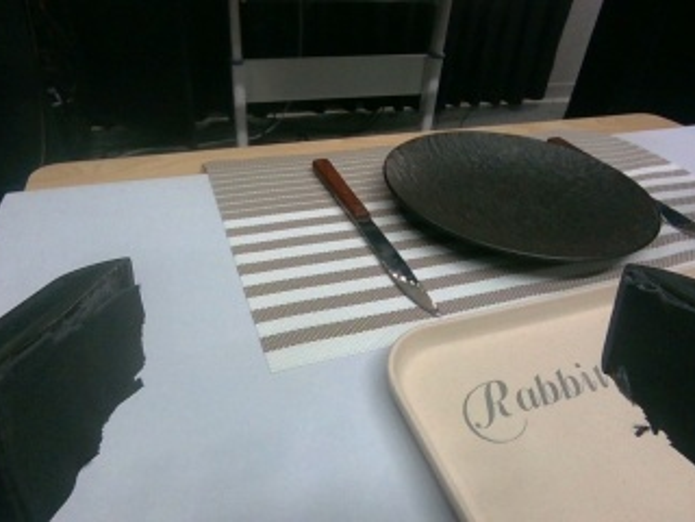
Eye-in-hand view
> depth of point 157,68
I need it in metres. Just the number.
1.536
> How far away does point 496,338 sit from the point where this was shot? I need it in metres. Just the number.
0.264
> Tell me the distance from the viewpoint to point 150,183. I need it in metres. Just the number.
0.389
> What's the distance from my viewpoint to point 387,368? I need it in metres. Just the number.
0.228
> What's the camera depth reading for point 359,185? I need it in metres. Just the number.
0.406
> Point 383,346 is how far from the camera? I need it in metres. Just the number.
0.257
